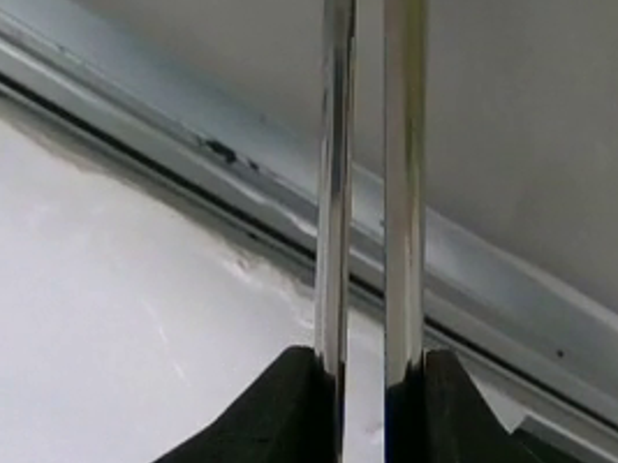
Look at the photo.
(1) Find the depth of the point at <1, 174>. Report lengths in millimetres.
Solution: Roughly 300 mm
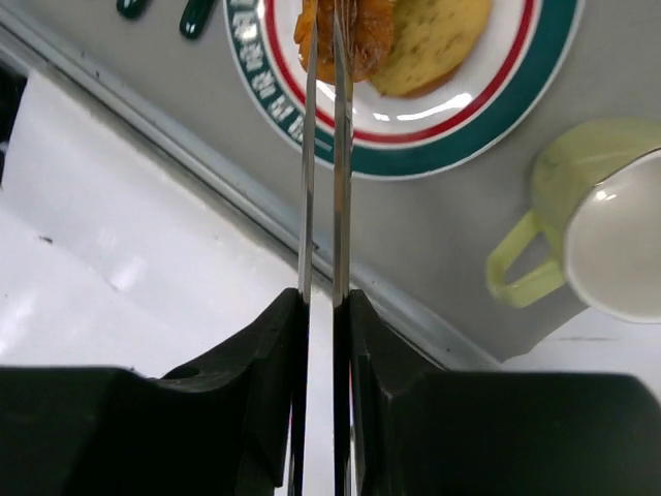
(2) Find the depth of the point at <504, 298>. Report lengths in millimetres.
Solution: Roughly 213 mm
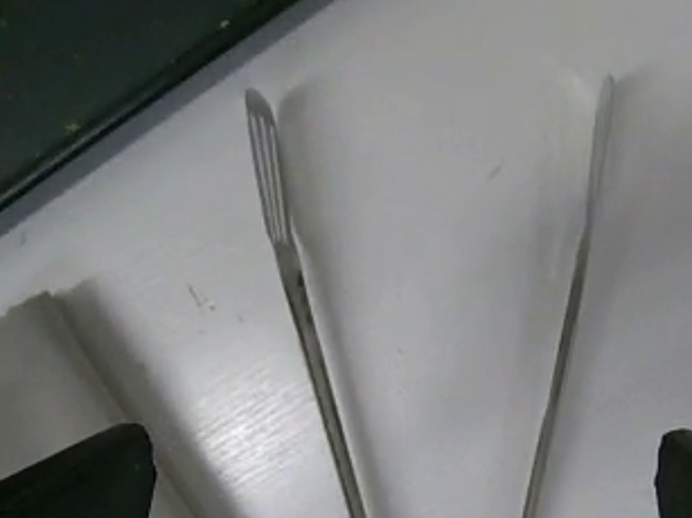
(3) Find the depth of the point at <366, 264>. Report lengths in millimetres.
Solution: Roughly 334 mm
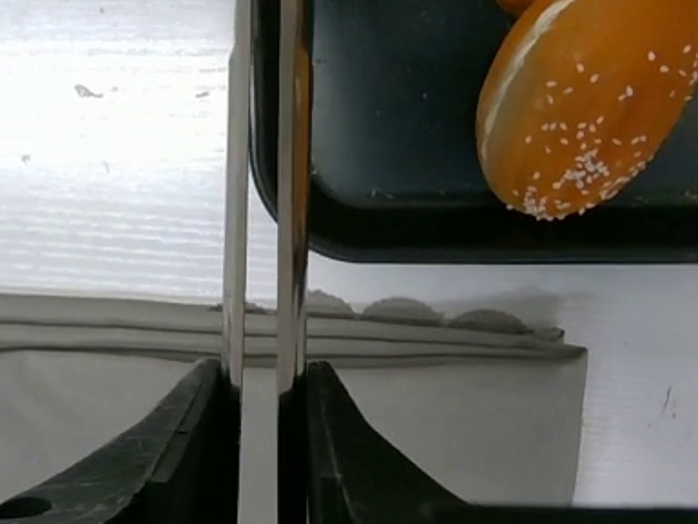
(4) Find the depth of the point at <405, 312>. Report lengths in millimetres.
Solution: Roughly 275 mm
